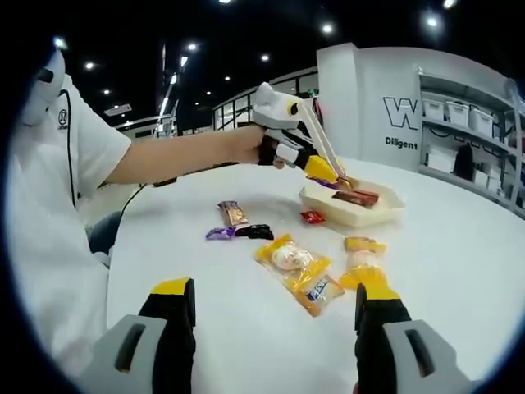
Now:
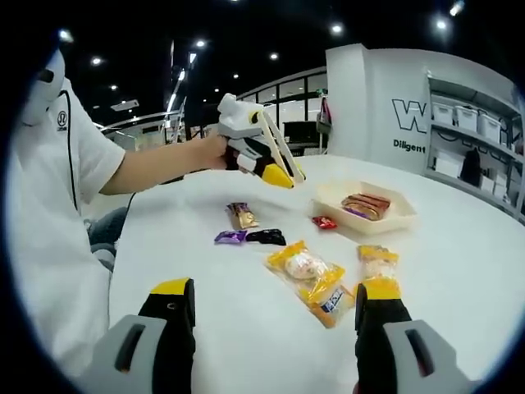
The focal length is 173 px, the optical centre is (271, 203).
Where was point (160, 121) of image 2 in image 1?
[153, 125]
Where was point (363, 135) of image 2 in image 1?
[355, 133]
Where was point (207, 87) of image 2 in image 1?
[199, 90]
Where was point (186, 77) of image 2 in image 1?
[178, 81]
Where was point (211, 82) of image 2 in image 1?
[202, 85]
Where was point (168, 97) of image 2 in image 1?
[160, 101]
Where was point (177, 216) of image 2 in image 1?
[170, 216]
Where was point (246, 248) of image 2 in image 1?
[235, 243]
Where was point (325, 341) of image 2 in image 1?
[311, 328]
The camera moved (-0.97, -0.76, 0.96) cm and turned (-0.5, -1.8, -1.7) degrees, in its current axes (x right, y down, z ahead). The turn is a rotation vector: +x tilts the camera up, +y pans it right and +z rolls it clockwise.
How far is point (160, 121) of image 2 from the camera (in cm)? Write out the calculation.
Same point in image 1: (153, 125)
Lens distortion: too large to triangulate
Depth by eye ~ 381.4 cm
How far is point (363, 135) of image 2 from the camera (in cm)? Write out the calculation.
Same point in image 1: (355, 133)
Lens distortion: too large to triangulate
Depth by eye ~ 215.6 cm
